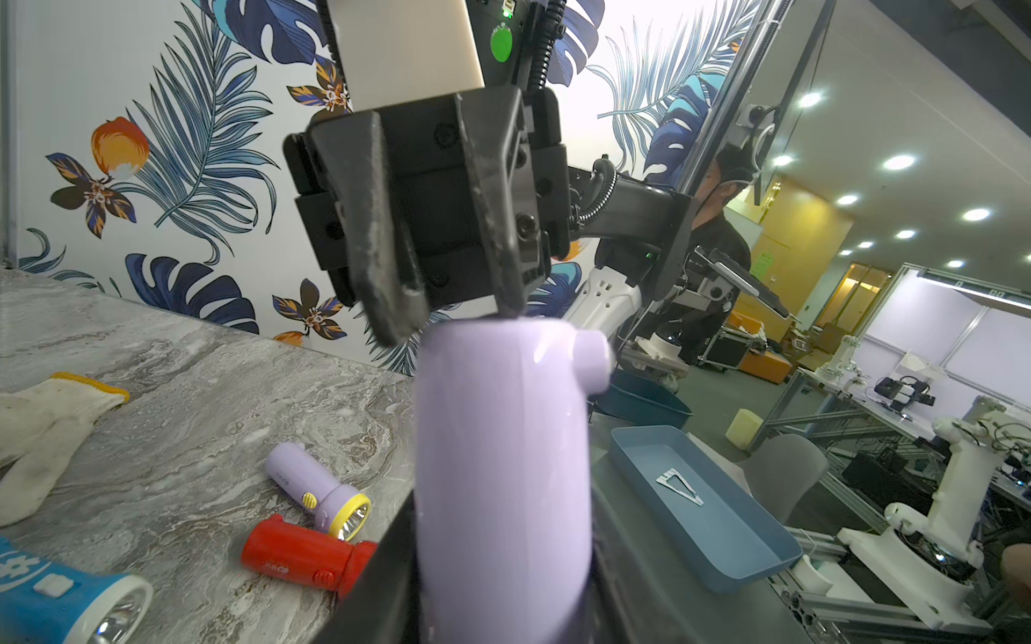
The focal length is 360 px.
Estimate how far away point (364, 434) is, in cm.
50.2
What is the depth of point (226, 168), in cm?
57.9
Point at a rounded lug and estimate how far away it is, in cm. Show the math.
Position in the image: (592, 357)
Edge pixels: (591, 394), (594, 330)
Span in the image = √((594 − 591)² + (394 − 330)²) = 64 px
Physical span ≈ 1.4 cm
Distance from the camera = focal length × physical span ÷ span in the image = 360 × 1.4 ÷ 64 = 7.9 cm
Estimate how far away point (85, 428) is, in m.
0.351
